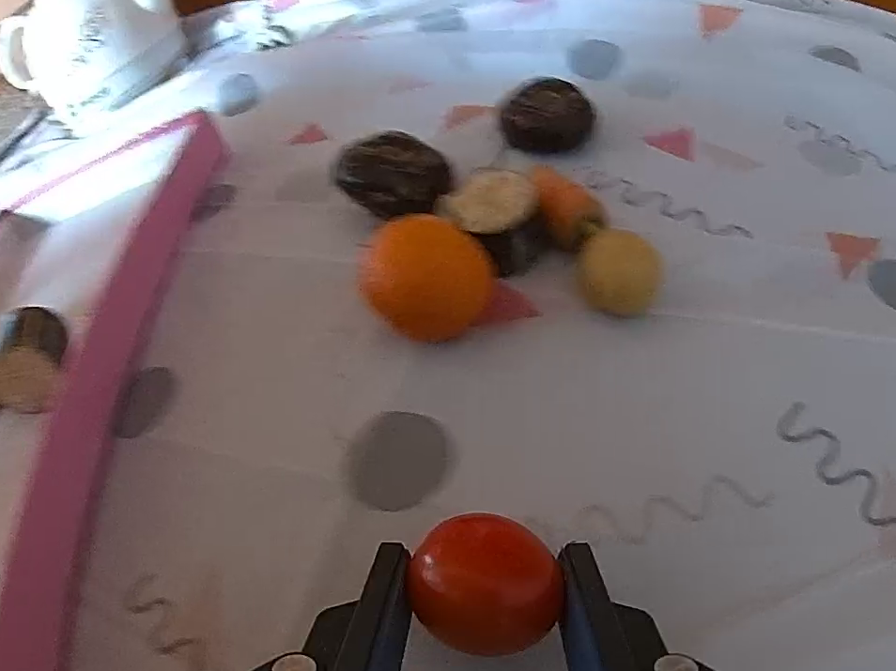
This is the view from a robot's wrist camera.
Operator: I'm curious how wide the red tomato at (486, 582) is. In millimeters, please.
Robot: 31
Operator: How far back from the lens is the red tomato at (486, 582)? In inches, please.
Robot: 4.1
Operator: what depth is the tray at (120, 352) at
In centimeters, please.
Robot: 18.3
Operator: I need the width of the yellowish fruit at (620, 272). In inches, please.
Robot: 1.1
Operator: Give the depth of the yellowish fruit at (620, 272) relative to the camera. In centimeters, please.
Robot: 16.6
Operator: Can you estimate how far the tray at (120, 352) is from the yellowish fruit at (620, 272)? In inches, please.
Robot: 7.0
